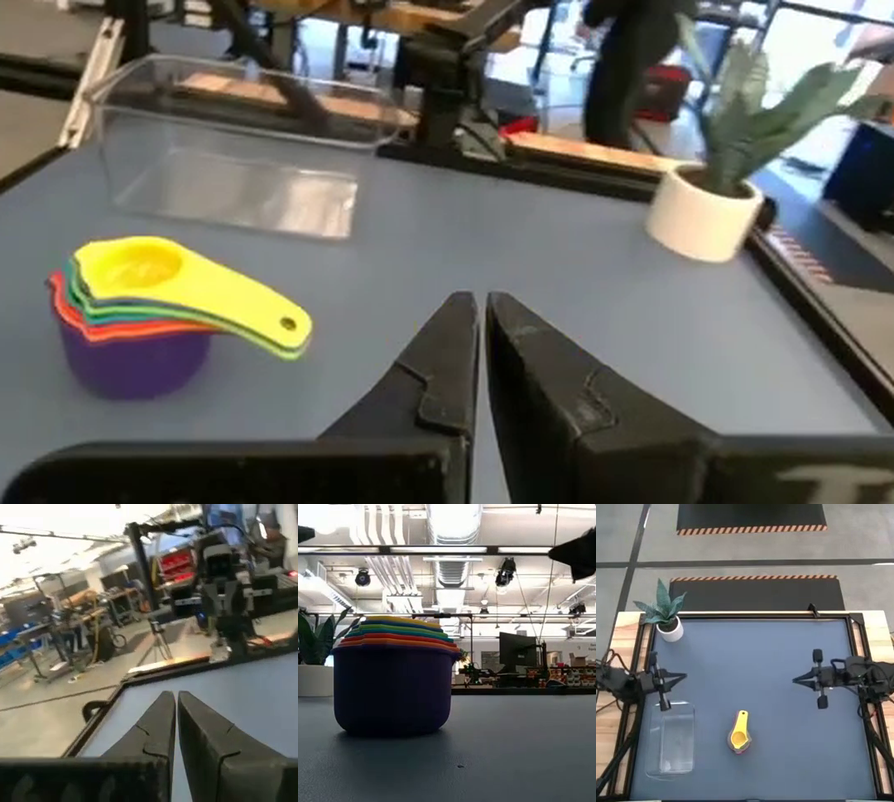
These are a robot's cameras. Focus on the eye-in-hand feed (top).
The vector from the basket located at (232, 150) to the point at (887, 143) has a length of 382.6 cm.
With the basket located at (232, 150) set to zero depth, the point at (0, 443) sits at -32.4 cm.
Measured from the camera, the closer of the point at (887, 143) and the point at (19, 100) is the point at (19, 100).
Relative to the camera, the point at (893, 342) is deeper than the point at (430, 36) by 160.1 cm.
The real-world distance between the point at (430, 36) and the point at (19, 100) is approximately 46.7 cm.
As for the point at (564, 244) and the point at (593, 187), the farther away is the point at (593, 187).
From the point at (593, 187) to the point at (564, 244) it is 15.5 cm.
